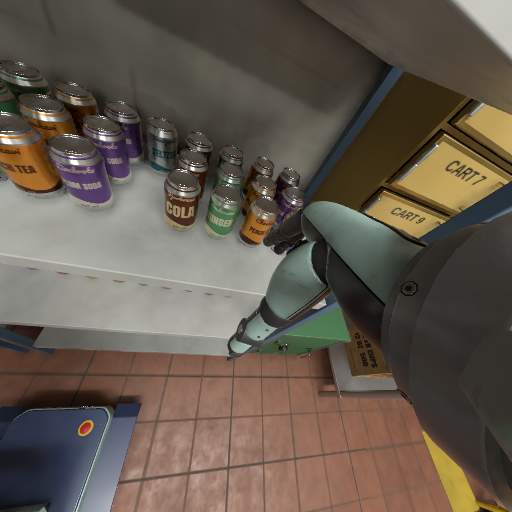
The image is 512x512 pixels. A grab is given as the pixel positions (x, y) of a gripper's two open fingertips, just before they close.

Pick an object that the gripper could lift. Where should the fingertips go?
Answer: [[204, 198], [244, 212]]

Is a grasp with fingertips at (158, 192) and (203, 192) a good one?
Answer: Yes

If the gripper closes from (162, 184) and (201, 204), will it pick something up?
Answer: Yes

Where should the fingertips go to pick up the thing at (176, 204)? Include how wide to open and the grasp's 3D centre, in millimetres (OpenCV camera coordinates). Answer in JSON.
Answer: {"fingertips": [[158, 188], [205, 197]], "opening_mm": 87, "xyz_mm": [-144, -124, 362]}

